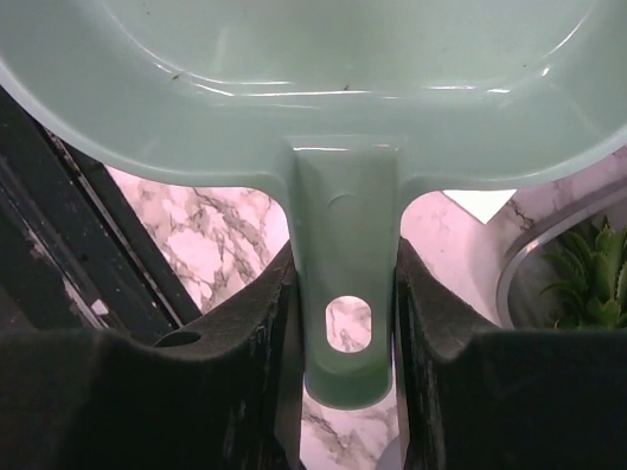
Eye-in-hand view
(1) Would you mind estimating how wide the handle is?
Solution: 2.3 centimetres
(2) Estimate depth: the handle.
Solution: 10.7 centimetres
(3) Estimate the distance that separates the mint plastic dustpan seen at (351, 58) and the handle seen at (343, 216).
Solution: 3.9 centimetres
